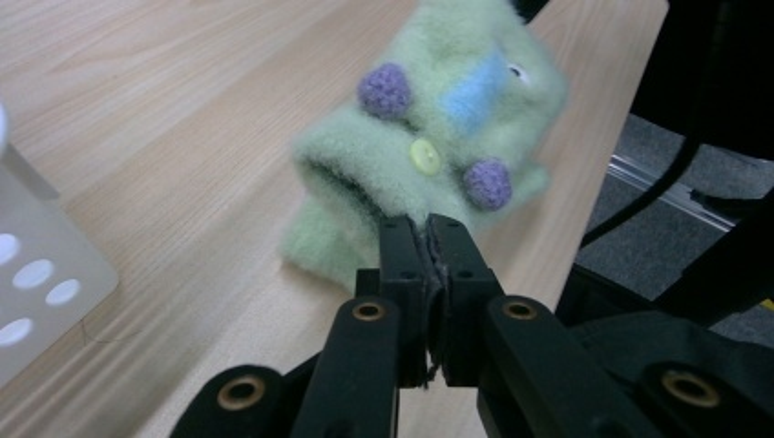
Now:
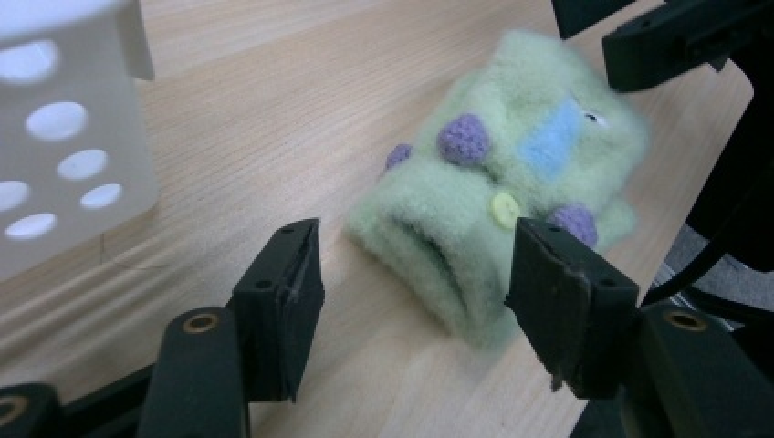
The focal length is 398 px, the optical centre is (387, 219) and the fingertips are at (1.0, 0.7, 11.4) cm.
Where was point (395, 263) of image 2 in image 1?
[331, 269]
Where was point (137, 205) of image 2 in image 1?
[102, 289]
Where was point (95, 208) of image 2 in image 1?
[63, 303]
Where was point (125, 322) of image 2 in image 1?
[114, 386]
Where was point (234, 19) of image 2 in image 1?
[154, 106]
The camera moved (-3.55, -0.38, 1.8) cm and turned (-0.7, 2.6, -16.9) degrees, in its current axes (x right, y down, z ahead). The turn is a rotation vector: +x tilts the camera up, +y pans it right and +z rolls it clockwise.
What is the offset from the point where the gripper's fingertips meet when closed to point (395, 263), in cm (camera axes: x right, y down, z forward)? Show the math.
Match in image 1: (331, 269)
Lens distortion: small
Without the rotation = (331, 269) rotated by (0.7, -2.6, 16.9) degrees = (301, 243)
Shift in x = 301 - 395 = -94 px
Pixels from centre = 301 - 387 = -86 px
Depth = (focal length * move right - pixels from centre * move ahead) / shift = (398 * (-3.55) - (-86) * 1.8) / (-94) = (-1412.9 - (-154.8)) / (-94) = -1258.1 / (-94) = 13.4 cm
Right of the camera = (x - centre x) * depth / focal length = (395 - 387) * 13.4 / 398 = 0.3 cm
Down from the camera = (y - centre y) * depth / focal length = (263 - 219) * 13.4 / 398 = 1.5 cm
From the fingertips = (right, down, depth) - fingertips = (0.3, 1.5, 13.4) - (1.0, 0.7, 11.4) = (-0.7, 0.8, 2.0) cm
Would the fingertips close on that exact spot? no
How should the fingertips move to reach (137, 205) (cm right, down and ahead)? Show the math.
Match in image 1: (102, 289)
Lens distortion: small
Without the rotation = (102, 289) rotated by (0.7, -2.6, 16.9) degrees = (66, 195)
Shift in x = 66 - 137 = -71 px
Pixels from centre = 66 - 387 = -321 px
Depth = (focal length * move right - pixels from centre * move ahead) / shift = (398 * (-3.55) - (-321) * 1.8) / (-71) = (-1412.9 - (-577.8)) / (-71) = -835.1 / (-71) = 11.8 cm
Right of the camera = (x - centre x) * depth / focal length = (137 - 387) * 11.8 / 398 = -7.4 cm
Down from the camera = (y - centre y) * depth / focal length = (205 - 219) * 11.8 / 398 = -0.4 cm
From the fingertips = (right, down, depth) - fingertips = (-7.4, -0.4, 11.8) - (1.0, 0.7, 11.4) = (-8.4, -1.1, 0.4) cm
Would the fingertips close on that exact spot? no
